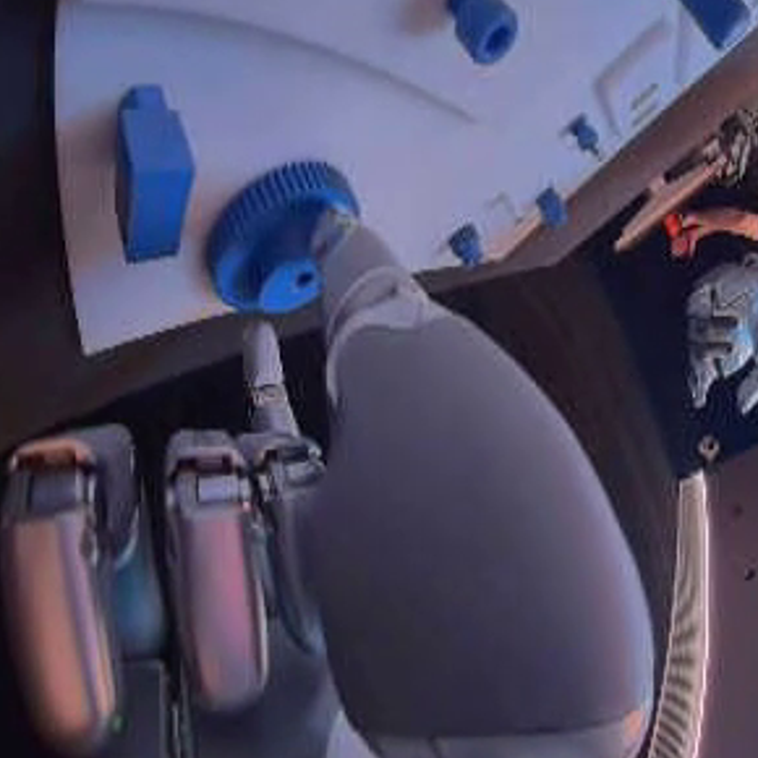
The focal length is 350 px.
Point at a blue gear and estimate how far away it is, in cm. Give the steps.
Position in the image: (283, 233)
Opposite edges: (239, 312), (315, 160)
Size in pixels = √((315 − 239)² + (312 − 160)²) = 170 px
Real size ≈ 5.4 cm
Depth = focal length × real size / size in pixels = 350 × 5.4 / 170 = 11.1 cm
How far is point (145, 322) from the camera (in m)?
0.13
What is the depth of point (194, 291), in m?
0.14
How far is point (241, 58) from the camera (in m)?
0.06
